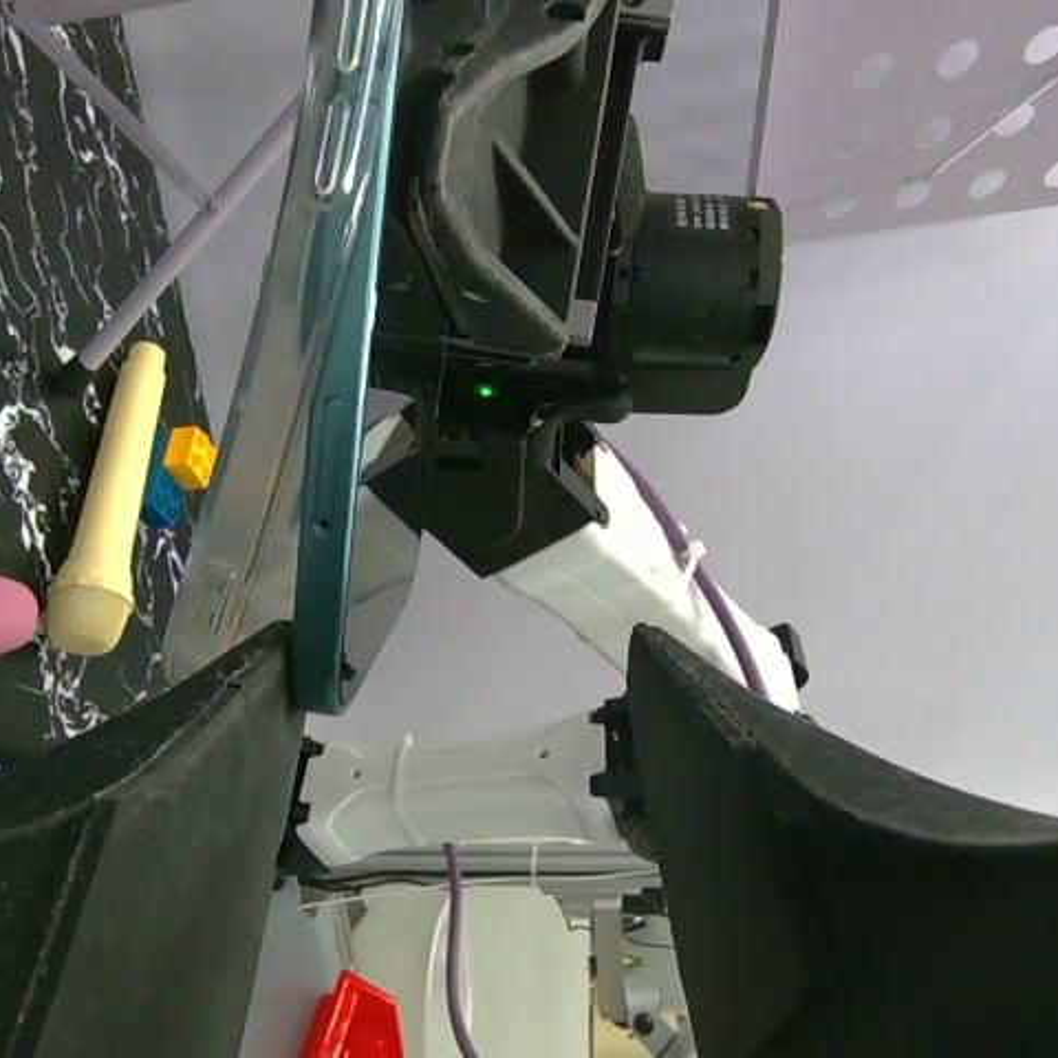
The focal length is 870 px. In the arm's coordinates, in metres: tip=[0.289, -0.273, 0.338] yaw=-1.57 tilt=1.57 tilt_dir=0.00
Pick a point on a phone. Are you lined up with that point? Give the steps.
Phone: at (283, 497)
Spot straight below the gripper: left of the image
Offset right in the image ≈ -0.040 m (as if seen from straight overhead; perspective puts the point's pixel right of the landing spot)
Offset up in the image ≈ 0.001 m
Image right, in the arm's axes = (cos(yaw), sin(yaw)) = (cos(-1.57), sin(-1.57)) = (0.001, -1.000)
Image up, in the arm's axes = (-sin(yaw), cos(yaw)) = (1.000, 0.001)
Move = offset right × image right + offset up × image up = -0.040 × (0.001, -1.000) + 0.001 × (1.000, 0.001) = (0.001, 0.040) m
Target = tip + move = (0.289, -0.273) + (0.001, 0.040) = (0.290, -0.233) m
Distance to move = √(0.001² + 0.040²) = 0.040 m
Lined up (within 0.02 m)? 0.040 ≥ 0.02, so no
